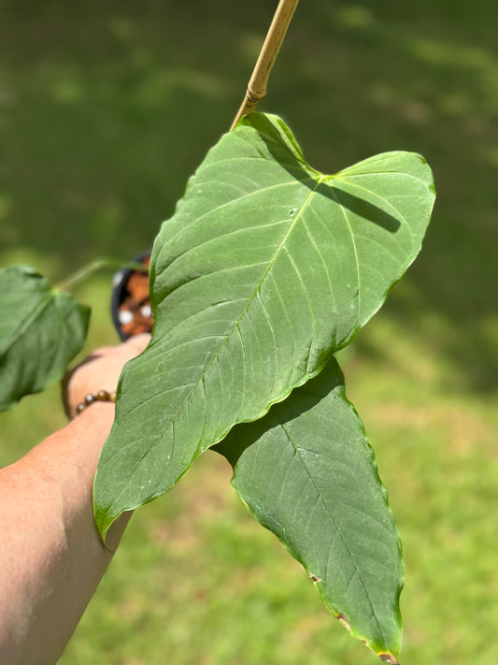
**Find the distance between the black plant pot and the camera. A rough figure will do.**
42in

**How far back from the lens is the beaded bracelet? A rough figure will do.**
34in

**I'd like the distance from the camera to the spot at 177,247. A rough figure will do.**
29in

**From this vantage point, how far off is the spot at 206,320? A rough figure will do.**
28in

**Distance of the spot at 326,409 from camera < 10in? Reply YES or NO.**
NO

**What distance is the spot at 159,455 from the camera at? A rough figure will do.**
27in

